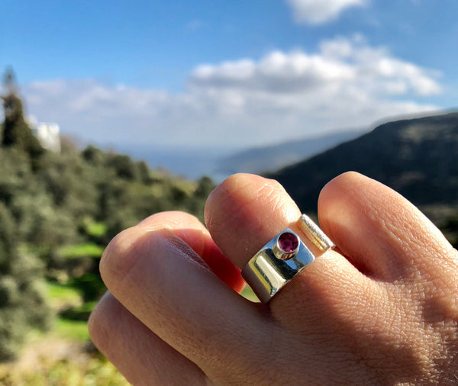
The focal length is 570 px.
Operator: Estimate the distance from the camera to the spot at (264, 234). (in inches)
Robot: About 5.1 inches
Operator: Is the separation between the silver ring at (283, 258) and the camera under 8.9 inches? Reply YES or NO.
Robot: YES
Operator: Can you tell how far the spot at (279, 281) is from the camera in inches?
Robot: About 5.0 inches
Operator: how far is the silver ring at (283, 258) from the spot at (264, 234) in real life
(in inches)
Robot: About 0.3 inches
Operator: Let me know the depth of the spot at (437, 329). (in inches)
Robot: About 5.0 inches
